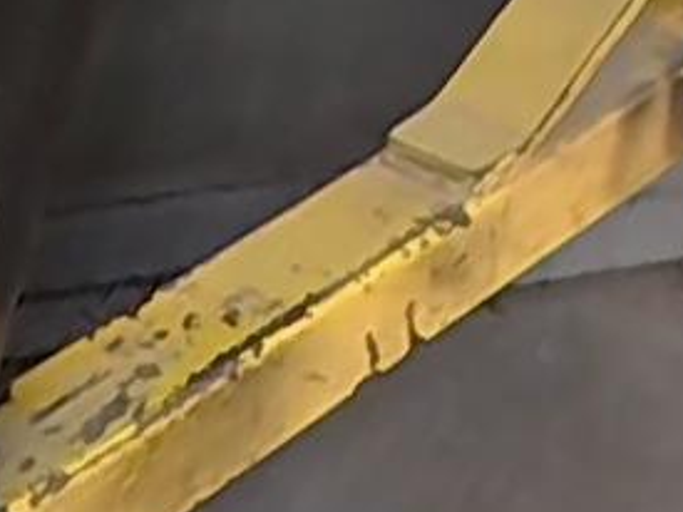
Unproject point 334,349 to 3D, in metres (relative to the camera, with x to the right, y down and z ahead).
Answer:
(-0.004, 0.055, 0.882)

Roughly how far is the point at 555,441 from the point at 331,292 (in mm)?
373

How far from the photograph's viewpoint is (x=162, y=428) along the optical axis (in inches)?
32.05

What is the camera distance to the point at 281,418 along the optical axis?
2.859 feet

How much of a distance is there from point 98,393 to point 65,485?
65 mm

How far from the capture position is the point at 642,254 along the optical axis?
138.0cm

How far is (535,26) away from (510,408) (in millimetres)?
331

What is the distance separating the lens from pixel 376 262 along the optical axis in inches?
35.46

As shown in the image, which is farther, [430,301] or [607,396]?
[607,396]

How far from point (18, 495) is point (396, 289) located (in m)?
0.264

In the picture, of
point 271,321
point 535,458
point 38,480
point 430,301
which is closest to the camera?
point 38,480

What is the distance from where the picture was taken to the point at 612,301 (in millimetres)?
1320

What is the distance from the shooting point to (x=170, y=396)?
813 millimetres

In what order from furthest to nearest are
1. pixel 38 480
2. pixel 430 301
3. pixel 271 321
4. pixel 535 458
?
1. pixel 535 458
2. pixel 430 301
3. pixel 271 321
4. pixel 38 480

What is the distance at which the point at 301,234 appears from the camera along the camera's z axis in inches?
36.09

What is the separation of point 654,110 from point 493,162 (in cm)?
14.0

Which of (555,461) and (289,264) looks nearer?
(289,264)

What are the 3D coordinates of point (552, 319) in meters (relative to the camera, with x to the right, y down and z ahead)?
(0.182, 0.054, 1.292)

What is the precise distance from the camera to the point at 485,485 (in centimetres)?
114.6

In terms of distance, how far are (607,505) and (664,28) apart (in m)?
0.354

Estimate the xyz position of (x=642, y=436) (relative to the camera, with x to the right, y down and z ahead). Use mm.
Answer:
(235, 141, 1181)

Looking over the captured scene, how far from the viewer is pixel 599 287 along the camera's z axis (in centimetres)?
134.5

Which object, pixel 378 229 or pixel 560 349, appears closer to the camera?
pixel 378 229
